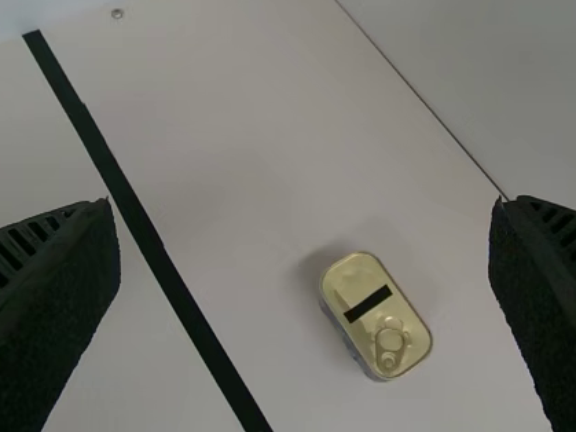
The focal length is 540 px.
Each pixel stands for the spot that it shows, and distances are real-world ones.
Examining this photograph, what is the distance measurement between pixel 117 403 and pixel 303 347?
151mm

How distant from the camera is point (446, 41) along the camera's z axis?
0.49 meters

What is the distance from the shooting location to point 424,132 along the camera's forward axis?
54.9 centimetres

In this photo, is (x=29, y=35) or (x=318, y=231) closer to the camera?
(x=318, y=231)

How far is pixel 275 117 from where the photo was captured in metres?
0.55

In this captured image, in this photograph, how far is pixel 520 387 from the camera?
451 mm

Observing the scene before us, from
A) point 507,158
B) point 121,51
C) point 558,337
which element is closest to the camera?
point 558,337

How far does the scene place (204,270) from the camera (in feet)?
1.61

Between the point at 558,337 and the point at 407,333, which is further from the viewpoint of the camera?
the point at 407,333

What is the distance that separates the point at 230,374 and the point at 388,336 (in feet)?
0.44

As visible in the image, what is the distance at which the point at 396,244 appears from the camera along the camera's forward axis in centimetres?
50.1

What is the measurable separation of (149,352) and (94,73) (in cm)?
29.4

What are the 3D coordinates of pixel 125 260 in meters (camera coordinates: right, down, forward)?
(-0.140, 0.038, 0.492)

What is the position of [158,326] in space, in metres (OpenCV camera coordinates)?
(-0.106, 0.091, 0.470)

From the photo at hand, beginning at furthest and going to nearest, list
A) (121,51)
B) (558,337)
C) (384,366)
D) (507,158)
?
(121,51) > (507,158) > (384,366) > (558,337)

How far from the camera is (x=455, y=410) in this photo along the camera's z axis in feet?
1.46

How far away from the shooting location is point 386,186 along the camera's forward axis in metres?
0.52

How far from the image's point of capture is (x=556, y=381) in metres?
0.08

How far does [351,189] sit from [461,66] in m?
0.16

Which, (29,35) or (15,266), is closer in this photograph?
(15,266)

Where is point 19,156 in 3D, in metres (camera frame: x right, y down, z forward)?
(-0.252, -0.057, 0.532)

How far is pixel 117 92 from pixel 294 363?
32.3 cm

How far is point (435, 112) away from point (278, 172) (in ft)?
0.60
